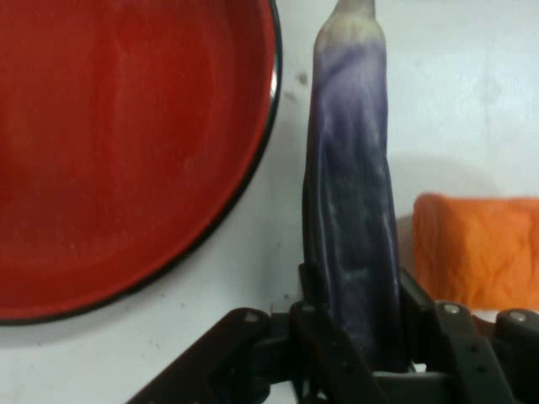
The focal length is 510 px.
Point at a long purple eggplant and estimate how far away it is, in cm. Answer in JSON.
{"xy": [349, 185], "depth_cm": 16.5}
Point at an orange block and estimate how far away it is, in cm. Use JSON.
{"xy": [475, 248], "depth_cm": 19.4}
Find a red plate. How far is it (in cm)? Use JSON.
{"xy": [117, 151], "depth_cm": 26.4}
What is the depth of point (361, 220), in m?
0.164
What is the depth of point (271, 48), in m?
0.240
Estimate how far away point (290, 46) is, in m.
0.273
